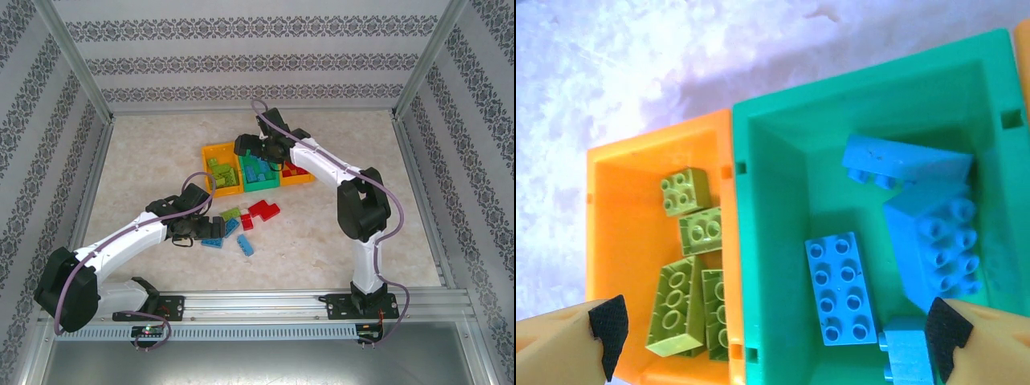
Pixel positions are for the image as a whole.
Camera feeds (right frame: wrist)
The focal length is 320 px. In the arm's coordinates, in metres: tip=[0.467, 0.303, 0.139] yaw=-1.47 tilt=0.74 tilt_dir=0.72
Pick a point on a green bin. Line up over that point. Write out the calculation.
Green bin: pixel (777, 241)
Spot straight below the gripper: (857, 276)
Error right in the picture ~ -0.033 m
Error up in the picture ~ 0.020 m
Picture right, in the arm's axes = (cos(yaw), sin(yaw)) = (cos(-1.47), sin(-1.47)) = (0.101, -0.995)
Picture up, in the arm's axes = (-sin(yaw), cos(yaw)) = (0.995, 0.101)
Move = error right * picture right + error up * picture up = -0.033 * (0.101, -0.995) + 0.020 * (0.995, 0.101) = (0.017, 0.035) m
Goal = tip + move = (0.467, 0.303) + (0.017, 0.035) = (0.484, 0.338) m
Length of the move = sqrt(0.017**2 + 0.035**2) = 0.039 m
Already lined up (within 0.02 m)? 0.039 >= 0.02, so no
